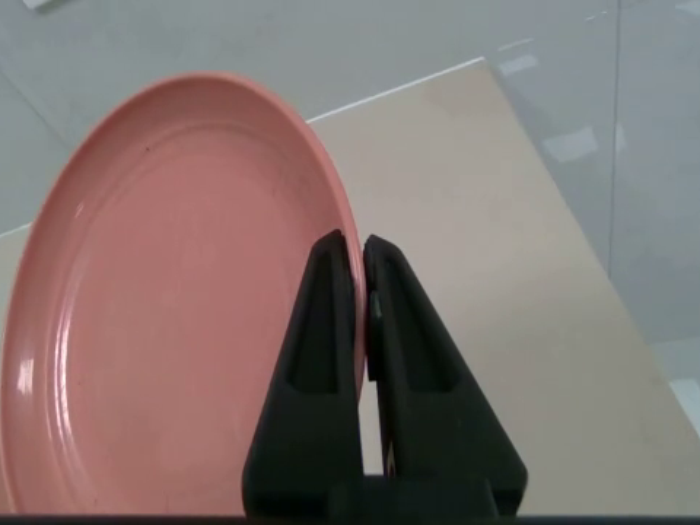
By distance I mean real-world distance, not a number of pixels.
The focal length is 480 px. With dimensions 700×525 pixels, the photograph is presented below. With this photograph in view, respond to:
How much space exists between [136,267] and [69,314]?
37mm

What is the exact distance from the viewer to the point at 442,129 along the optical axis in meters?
0.552

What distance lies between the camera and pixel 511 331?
34.7 centimetres

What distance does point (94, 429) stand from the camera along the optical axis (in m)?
0.166

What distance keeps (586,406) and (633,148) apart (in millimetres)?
590

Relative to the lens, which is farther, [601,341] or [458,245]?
[458,245]

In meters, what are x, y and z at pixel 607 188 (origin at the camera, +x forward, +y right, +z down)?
(0.795, 0.417, -0.120)

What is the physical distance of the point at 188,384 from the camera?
0.504ft

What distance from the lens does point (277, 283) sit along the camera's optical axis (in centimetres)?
14.1

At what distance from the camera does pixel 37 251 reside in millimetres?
177

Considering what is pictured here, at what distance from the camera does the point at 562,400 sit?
0.302 metres

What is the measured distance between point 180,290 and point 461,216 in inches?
12.91

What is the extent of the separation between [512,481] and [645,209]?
90.5 cm

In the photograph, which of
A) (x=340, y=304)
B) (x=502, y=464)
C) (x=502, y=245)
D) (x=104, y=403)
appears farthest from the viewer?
(x=502, y=245)

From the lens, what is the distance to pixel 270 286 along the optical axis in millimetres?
143

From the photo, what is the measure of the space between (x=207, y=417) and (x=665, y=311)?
1028 mm

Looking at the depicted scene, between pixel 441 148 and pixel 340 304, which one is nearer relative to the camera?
pixel 340 304

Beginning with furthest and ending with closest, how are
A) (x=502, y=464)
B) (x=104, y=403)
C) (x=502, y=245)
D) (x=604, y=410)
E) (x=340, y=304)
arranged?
(x=502, y=245), (x=604, y=410), (x=104, y=403), (x=340, y=304), (x=502, y=464)

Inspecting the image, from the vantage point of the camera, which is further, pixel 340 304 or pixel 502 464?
pixel 340 304

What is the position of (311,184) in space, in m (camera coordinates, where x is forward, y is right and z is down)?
(0.132, -0.011, -0.022)

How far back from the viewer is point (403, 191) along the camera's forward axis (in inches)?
19.63

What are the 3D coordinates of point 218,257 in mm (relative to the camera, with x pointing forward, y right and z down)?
(155, -44, -2)

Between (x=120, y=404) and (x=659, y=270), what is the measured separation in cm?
100.6
